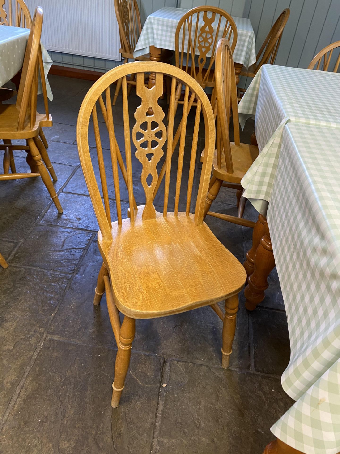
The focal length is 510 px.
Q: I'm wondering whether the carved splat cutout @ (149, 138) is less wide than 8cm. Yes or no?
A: no
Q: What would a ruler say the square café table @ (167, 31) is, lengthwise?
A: I'd say 67cm.
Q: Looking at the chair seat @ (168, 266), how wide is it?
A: Probably around 40cm.
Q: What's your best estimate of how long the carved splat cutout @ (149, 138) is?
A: close to 42cm
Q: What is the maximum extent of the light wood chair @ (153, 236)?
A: Maybe 96cm.
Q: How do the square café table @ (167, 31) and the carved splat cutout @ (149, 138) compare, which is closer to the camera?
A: Looks like the carved splat cutout.
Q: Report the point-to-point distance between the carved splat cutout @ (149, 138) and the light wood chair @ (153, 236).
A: About 29cm apart.
